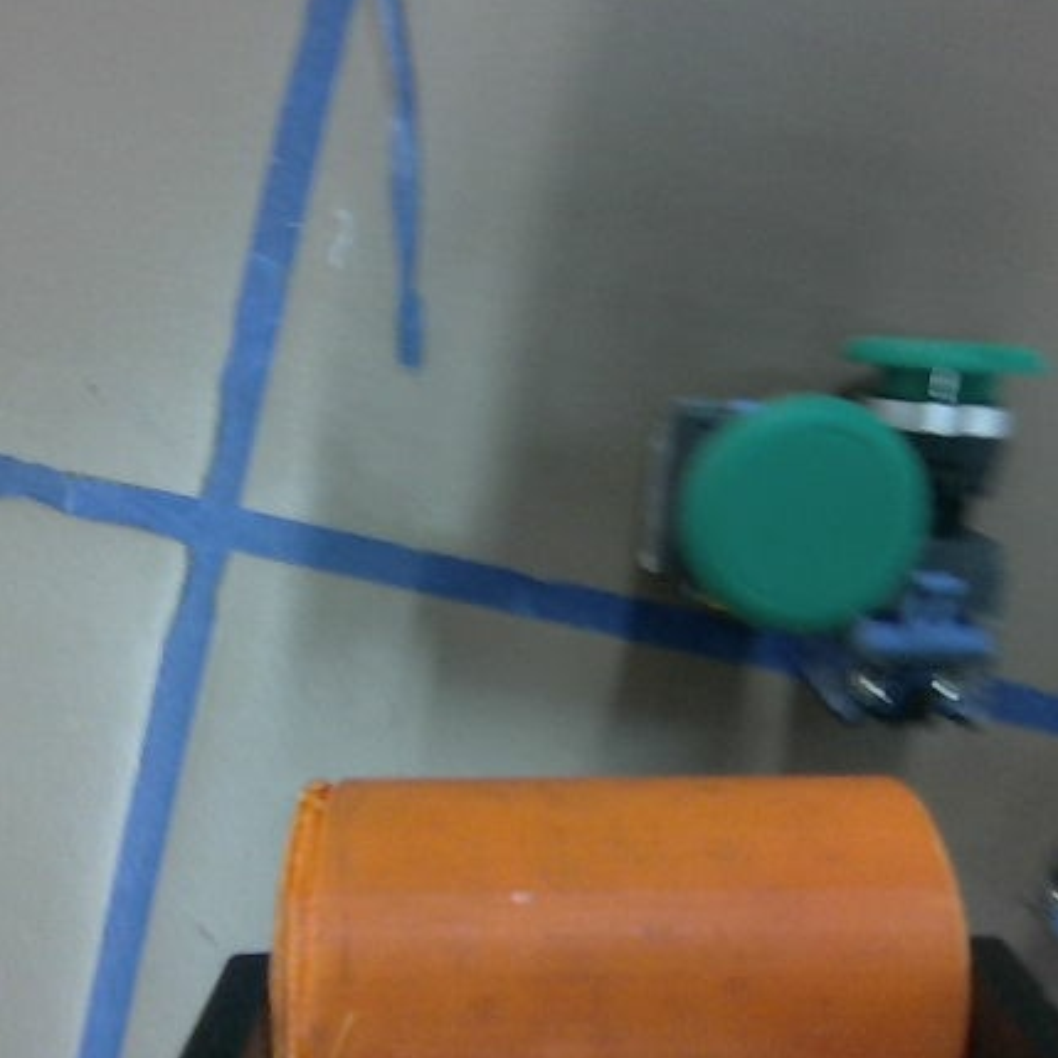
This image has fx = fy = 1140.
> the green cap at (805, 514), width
4.0 cm.
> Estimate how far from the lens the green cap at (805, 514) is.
18.1 cm.
